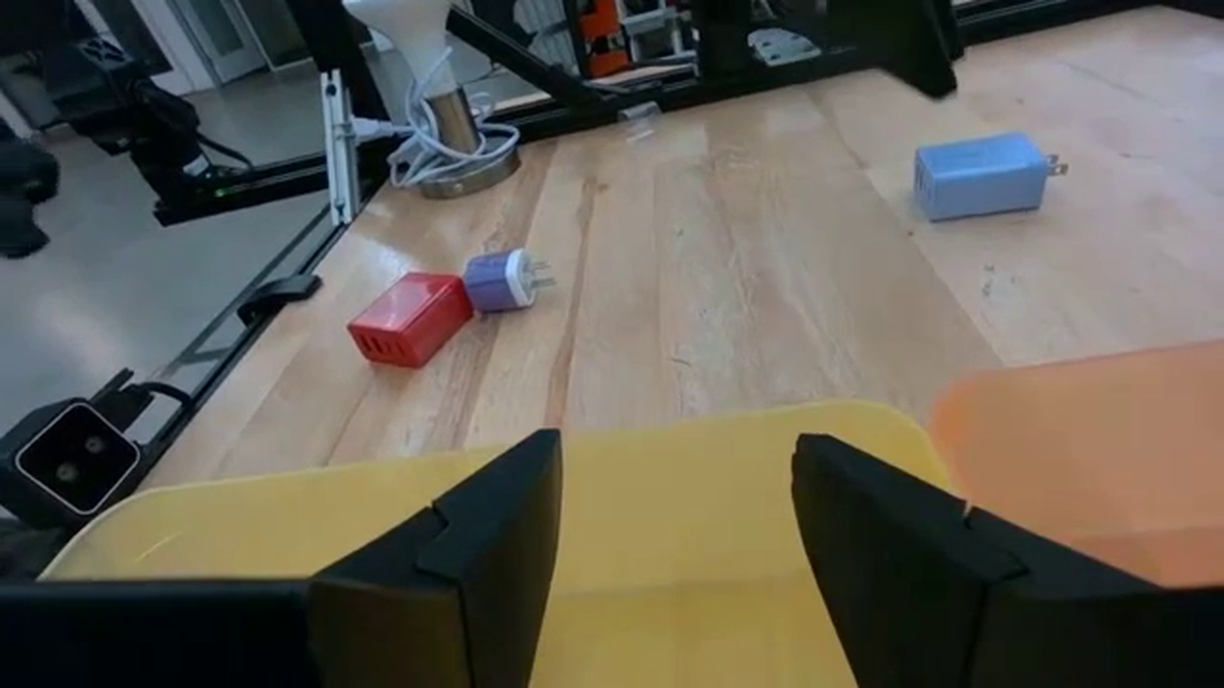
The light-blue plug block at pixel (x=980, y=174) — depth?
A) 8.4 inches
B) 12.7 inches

B

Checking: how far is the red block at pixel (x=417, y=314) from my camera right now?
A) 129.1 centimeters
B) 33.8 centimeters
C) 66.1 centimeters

B

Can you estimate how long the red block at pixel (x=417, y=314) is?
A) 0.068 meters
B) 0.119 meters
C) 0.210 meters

A

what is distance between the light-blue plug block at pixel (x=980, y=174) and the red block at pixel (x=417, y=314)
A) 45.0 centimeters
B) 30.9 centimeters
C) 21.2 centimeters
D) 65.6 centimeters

B

